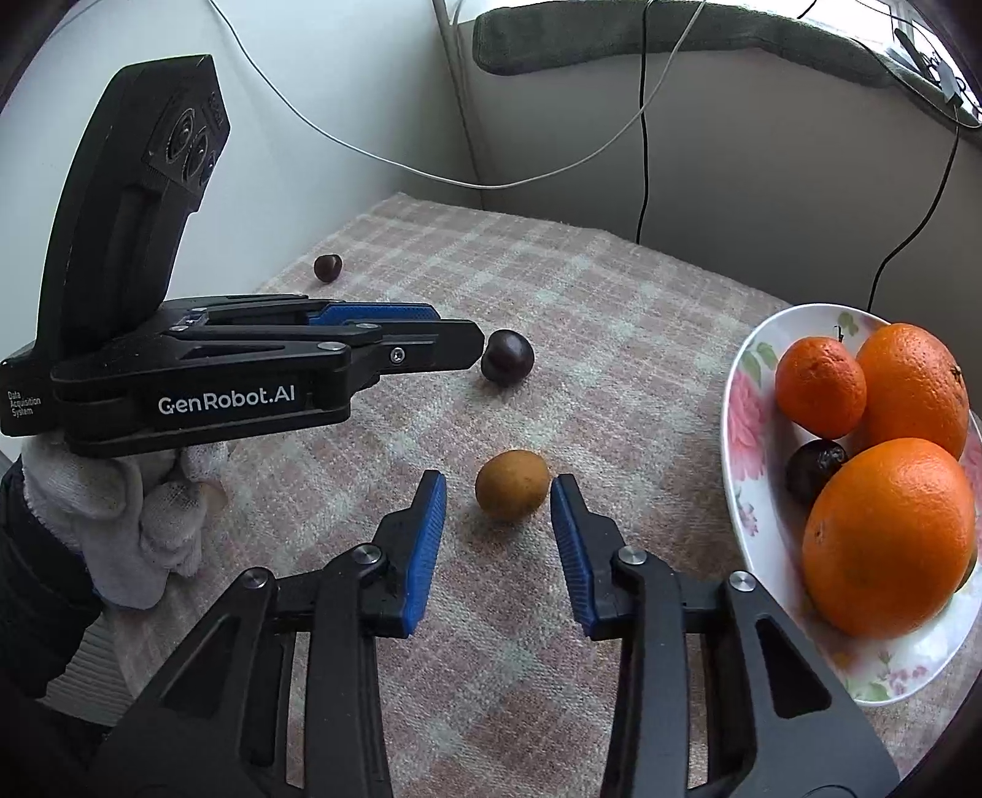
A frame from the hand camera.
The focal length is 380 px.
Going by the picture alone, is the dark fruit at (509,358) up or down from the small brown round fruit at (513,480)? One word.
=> Up.
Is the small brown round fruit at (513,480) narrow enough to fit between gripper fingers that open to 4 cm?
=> Yes.
